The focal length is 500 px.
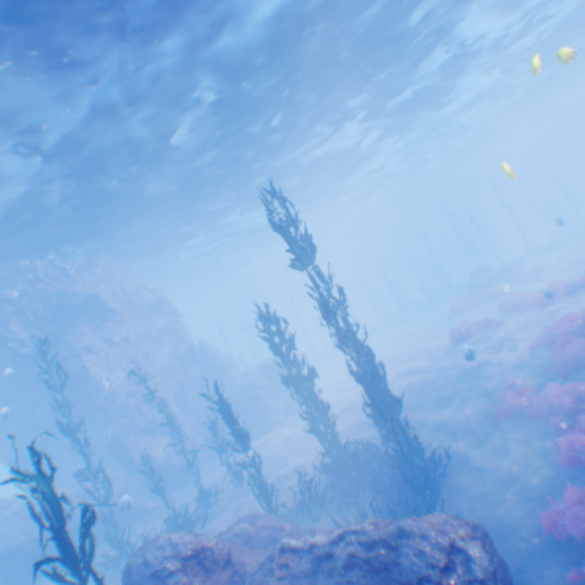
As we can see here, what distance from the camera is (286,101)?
21.1 m

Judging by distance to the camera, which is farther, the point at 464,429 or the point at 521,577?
the point at 464,429

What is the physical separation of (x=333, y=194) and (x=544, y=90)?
22.2 m

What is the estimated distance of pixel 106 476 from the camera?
16.3m

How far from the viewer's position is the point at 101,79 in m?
14.0

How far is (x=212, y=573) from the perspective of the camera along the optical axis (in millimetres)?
9399

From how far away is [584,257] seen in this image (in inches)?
1102

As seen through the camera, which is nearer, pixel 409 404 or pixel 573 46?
pixel 409 404

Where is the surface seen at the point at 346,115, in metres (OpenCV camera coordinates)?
(2.90, -9.54, 26.30)

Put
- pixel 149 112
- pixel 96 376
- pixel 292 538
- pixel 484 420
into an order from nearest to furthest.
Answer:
pixel 292 538 < pixel 484 420 < pixel 149 112 < pixel 96 376

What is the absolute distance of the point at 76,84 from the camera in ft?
44.9

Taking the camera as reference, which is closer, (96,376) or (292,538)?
(292,538)

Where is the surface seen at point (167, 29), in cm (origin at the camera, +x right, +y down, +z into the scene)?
(-336, -718, 1324)

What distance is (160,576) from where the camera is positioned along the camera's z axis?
8.76 metres

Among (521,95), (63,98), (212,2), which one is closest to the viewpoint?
(212,2)

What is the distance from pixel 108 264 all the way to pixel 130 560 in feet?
70.2

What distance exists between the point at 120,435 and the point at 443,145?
38395 millimetres

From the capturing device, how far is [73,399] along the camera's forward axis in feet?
82.7

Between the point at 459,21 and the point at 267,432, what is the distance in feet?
70.2

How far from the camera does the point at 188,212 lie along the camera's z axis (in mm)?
29090

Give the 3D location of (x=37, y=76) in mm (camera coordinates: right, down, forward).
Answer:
(-6535, -5586, 12679)

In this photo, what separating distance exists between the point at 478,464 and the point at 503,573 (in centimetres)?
529

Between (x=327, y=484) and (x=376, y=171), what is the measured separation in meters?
33.9
